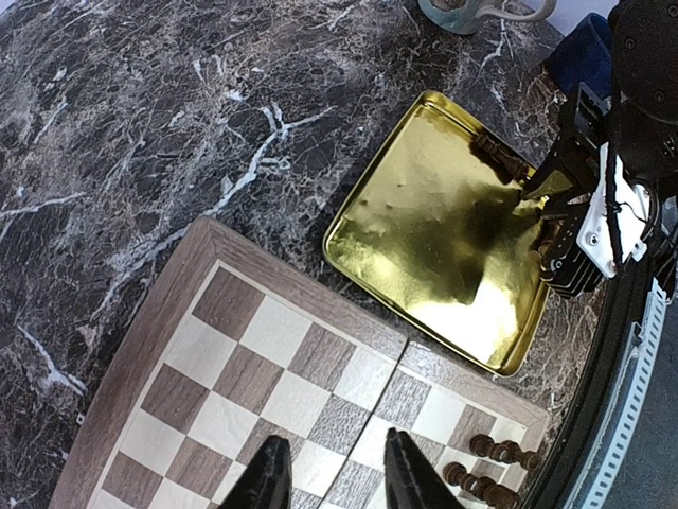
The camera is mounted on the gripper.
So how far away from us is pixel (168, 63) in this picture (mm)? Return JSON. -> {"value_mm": 246}
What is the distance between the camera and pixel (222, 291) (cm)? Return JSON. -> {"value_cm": 19.1}
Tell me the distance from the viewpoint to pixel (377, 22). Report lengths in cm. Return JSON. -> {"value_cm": 29.5}
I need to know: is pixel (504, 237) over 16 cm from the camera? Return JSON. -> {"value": true}
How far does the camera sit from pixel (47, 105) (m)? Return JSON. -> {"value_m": 0.218}
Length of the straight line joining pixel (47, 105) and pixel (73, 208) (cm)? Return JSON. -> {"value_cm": 10.5}
